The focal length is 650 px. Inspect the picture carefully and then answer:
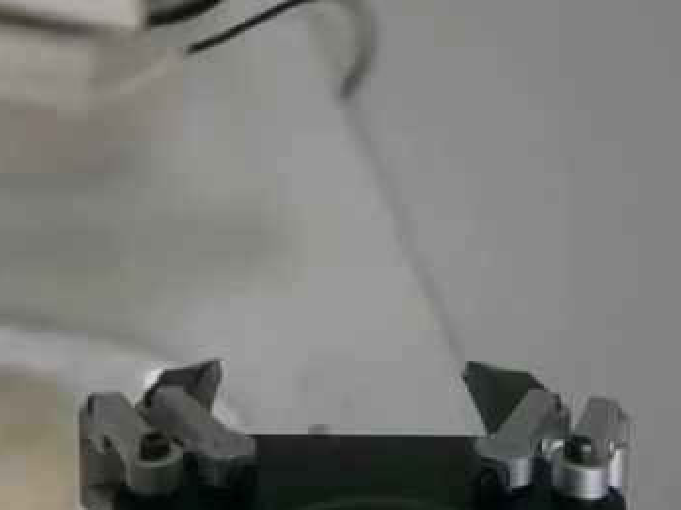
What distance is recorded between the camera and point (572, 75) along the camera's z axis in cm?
44.4

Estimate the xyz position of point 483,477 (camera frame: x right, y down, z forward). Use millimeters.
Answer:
(32, 51, 152)

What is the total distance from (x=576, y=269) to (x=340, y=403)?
0.18 m

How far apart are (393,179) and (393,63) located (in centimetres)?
10.2

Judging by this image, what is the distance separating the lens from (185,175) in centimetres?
46.6

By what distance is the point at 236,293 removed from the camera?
1.443ft

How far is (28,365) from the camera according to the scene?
325 mm

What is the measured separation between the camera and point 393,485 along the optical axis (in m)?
0.15

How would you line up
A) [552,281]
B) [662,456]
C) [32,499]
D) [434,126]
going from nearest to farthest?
[32,499]
[662,456]
[552,281]
[434,126]

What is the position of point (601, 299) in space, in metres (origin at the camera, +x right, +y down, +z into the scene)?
(0.173, 0.029, 0.441)

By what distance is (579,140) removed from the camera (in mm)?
442

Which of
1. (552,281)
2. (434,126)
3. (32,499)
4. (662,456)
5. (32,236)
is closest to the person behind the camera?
(32,499)

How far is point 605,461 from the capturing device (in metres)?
0.15

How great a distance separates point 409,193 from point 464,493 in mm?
434

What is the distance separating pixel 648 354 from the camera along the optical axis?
420mm

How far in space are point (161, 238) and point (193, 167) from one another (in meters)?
0.07

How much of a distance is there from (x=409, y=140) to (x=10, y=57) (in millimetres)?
355

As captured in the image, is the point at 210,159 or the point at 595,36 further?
the point at 210,159

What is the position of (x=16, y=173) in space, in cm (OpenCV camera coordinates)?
(-20.0, -5.0, 39.1)

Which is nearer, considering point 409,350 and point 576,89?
point 576,89

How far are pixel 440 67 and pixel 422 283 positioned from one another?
0.588 ft

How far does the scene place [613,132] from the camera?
16.69 inches

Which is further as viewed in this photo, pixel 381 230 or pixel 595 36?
pixel 381 230
